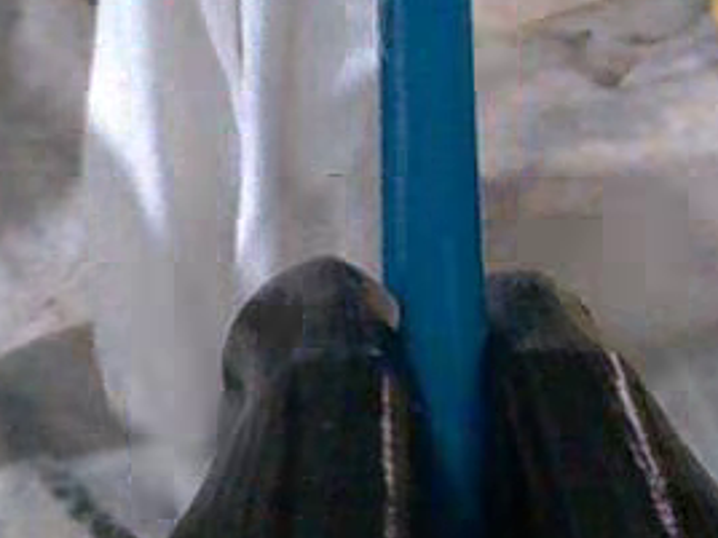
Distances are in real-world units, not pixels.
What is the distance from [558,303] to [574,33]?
0.878m

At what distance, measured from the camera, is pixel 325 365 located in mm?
73

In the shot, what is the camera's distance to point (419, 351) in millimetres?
77

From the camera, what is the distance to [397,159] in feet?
0.284

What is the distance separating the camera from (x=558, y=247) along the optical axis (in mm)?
836

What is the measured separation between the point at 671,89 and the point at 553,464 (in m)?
0.899

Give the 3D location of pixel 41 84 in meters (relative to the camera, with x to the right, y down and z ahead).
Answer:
(-0.245, -0.142, 0.833)

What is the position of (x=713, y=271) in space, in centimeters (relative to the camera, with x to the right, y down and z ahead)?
(27.6, 0.2, 84.6)

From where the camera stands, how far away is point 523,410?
0.234 ft

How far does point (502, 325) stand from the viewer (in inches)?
3.23

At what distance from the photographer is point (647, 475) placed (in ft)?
0.216

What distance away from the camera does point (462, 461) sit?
73 mm

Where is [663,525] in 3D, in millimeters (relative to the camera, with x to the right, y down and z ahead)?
(18, 15, 63)

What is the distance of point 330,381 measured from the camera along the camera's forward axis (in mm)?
71
